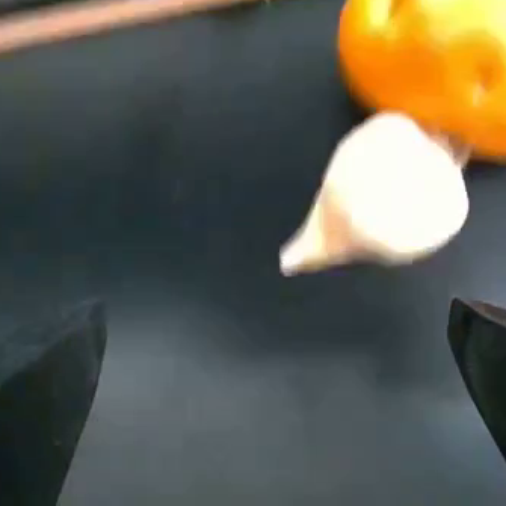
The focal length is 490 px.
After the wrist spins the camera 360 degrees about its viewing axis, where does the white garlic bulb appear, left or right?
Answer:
right
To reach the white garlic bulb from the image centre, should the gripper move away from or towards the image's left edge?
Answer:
away from
